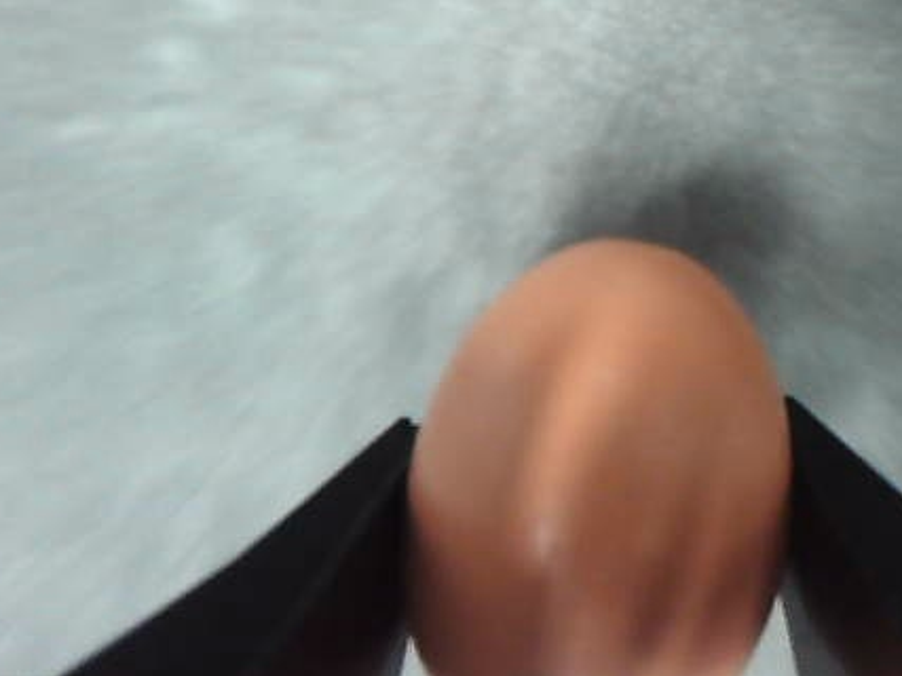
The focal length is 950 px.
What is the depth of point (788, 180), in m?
0.143
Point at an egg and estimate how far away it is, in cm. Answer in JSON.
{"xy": [600, 486], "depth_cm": 8.6}
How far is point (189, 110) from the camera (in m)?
0.153
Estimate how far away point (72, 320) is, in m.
0.154
